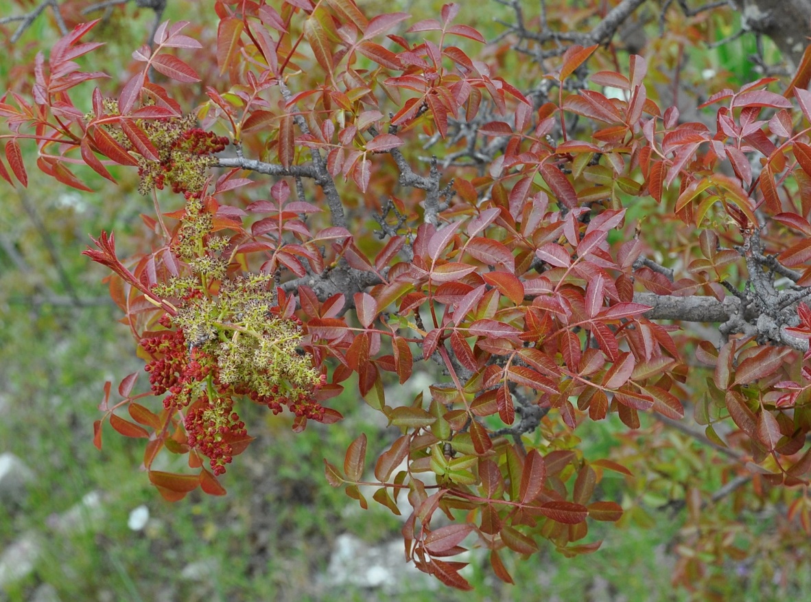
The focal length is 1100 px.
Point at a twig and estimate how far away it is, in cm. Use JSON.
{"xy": [319, 168], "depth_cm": 52.2}
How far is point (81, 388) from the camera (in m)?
1.475
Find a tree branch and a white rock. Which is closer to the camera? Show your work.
Tree branch: at (268, 167), depth ≈ 51.0 cm
White rock: at (373, 566), depth ≈ 112.4 cm
Comparison: 51.0 < 112.4
Closer to the camera: tree branch
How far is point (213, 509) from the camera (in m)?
1.242
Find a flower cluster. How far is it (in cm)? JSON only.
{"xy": [226, 343], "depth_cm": 44.9}
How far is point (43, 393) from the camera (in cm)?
145.9
